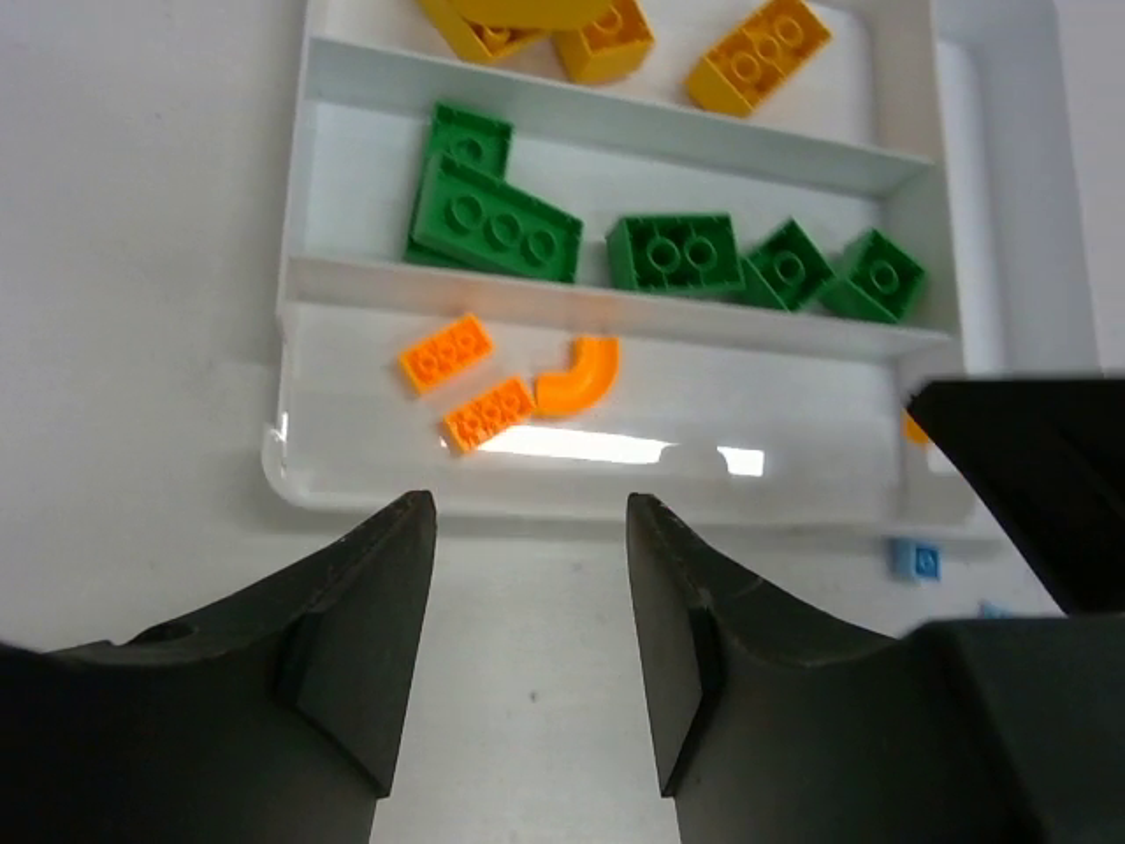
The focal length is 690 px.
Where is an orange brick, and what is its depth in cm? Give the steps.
Location: (505, 405)
Edge pixels: (452, 437), (528, 392)
Apparent span = √((528 - 452)² + (437 - 392)²) = 88 px
Actual span ≈ 3.3 cm
Distance = focal length · actual span / apparent span = 690 · 3.3 / 88 = 25.9 cm
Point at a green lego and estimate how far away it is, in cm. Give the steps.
Location: (876, 289)
Edge pixels: (838, 260), (910, 308)
Apparent span = √((910 - 838)² + (308 - 260)²) = 87 px
Actual span ≈ 3.6 cm
Distance = focal length · actual span / apparent span = 690 · 3.6 / 87 = 28.6 cm
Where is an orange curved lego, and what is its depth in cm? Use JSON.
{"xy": [565, 394], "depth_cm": 25.7}
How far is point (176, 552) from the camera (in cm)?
22.1
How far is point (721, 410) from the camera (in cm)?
28.3
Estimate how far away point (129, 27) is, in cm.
24.4
